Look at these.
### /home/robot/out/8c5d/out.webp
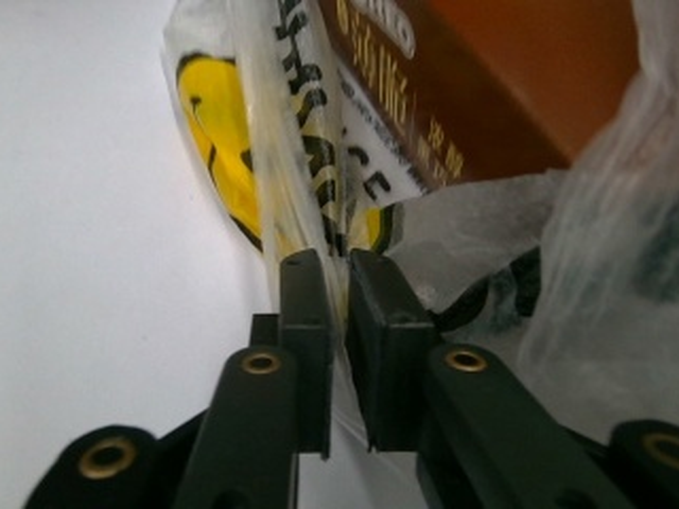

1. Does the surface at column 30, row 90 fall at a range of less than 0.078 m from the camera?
no
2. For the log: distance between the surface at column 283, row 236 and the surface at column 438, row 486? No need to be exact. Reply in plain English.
It comes to 0.06 m.
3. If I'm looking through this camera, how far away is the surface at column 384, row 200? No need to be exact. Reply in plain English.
Approximately 0.13 m.
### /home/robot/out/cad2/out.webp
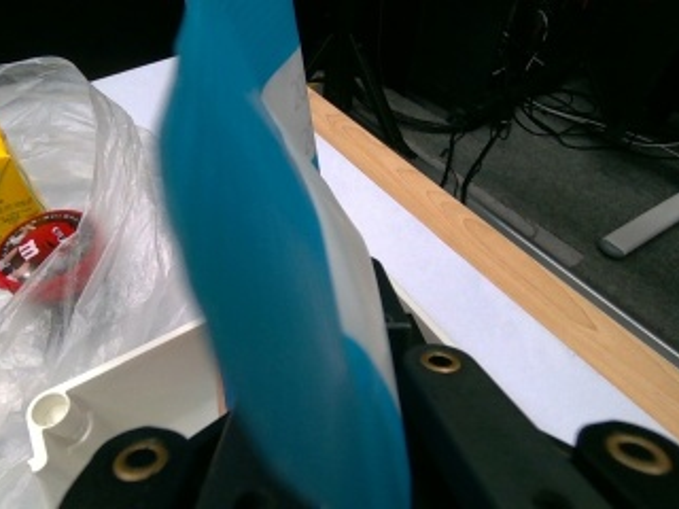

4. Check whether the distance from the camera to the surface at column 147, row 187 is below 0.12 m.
no
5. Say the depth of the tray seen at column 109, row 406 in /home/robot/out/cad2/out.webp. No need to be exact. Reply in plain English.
Looks like 0.23 m.
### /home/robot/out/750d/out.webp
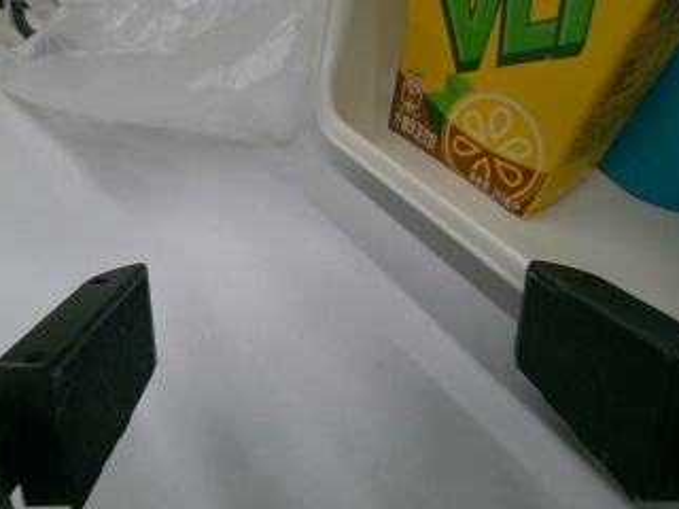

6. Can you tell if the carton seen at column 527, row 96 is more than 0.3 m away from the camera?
no
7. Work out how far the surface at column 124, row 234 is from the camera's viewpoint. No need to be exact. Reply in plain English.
I'd estimate 0.15 m.
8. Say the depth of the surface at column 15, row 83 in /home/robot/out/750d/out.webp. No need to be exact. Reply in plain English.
Looks like 0.12 m.
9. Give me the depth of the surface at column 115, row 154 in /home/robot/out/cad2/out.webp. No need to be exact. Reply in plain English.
It's 0.27 m away.
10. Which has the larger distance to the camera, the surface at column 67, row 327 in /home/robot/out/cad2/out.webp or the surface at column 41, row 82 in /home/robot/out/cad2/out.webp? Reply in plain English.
The surface at column 41, row 82 in /home/robot/out/cad2/out.webp is further away.
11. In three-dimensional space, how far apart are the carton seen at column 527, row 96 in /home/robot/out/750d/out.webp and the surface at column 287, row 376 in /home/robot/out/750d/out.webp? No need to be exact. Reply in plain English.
They're about 0.10 m apart.
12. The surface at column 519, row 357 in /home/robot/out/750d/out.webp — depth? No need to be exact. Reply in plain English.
The camera is 0.10 m from the surface at column 519, row 357 in /home/robot/out/750d/out.webp.
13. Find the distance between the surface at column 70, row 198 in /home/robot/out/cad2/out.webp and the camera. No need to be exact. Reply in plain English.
It's about 0.40 m away.
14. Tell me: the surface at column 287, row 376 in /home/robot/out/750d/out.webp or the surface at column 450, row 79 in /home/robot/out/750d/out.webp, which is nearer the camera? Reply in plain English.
That would be the surface at column 287, row 376 in /home/robot/out/750d/out.webp.
